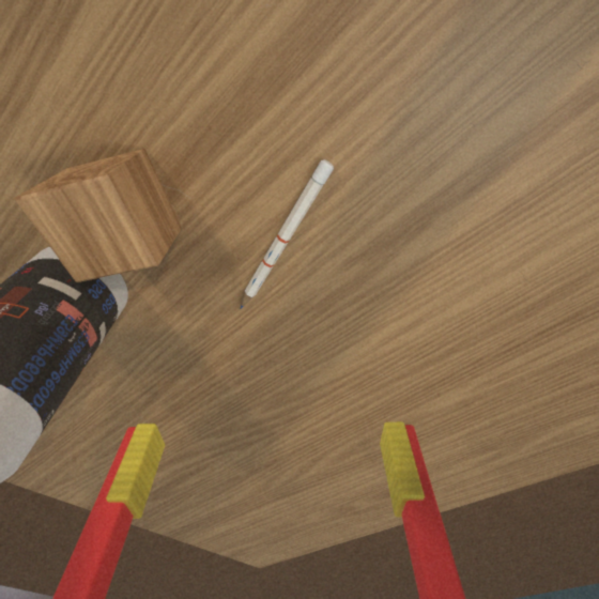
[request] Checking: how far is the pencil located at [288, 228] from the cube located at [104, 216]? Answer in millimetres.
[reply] 84
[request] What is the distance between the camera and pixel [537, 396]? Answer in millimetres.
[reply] 276
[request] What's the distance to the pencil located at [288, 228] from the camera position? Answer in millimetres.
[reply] 182
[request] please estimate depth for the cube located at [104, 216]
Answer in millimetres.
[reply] 141
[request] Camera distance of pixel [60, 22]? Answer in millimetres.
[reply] 136
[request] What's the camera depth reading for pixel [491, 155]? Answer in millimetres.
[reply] 165
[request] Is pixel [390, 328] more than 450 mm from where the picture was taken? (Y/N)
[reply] N
